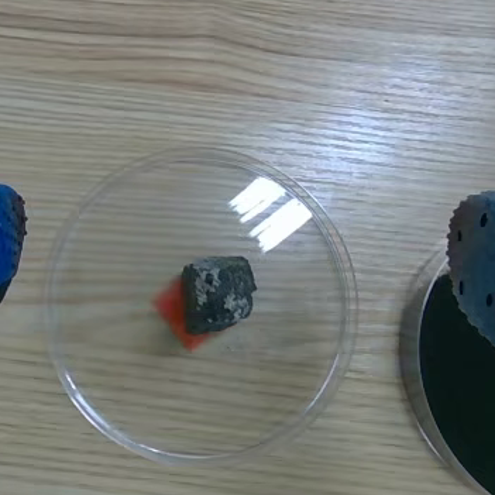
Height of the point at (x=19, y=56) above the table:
0.0 cm
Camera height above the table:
17.3 cm
